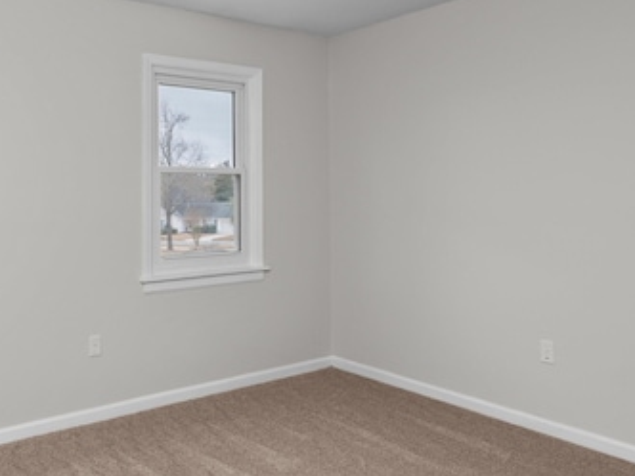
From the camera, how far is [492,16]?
382cm

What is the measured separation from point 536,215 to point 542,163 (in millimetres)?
274

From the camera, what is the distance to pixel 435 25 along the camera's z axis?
13.5 ft

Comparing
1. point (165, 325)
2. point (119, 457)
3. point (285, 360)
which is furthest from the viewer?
point (285, 360)

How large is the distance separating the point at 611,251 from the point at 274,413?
1.94m

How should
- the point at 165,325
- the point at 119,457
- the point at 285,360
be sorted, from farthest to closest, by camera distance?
the point at 285,360, the point at 165,325, the point at 119,457

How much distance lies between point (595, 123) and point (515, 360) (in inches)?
52.1

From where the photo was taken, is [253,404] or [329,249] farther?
[329,249]

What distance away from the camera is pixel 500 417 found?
3.91 meters

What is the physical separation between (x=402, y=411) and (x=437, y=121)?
172cm

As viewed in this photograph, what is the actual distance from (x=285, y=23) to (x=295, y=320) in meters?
2.01

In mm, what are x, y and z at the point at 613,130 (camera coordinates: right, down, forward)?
(1382, -521, 3372)

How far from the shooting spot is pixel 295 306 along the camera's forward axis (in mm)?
4643

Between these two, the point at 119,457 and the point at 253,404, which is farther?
the point at 253,404

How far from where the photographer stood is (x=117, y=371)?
12.1 ft

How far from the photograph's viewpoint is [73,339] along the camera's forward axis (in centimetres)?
350

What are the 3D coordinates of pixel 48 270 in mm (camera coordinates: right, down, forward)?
(-1430, 178, 3371)

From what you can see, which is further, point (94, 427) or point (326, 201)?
point (326, 201)

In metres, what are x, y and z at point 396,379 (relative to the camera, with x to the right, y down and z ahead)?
(0.48, 0.90, 4.46)

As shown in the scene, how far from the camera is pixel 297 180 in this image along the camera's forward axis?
15.1 ft

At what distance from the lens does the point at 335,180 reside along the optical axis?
4784 millimetres

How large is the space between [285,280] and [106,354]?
4.55 ft

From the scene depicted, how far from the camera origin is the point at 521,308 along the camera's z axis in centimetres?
381
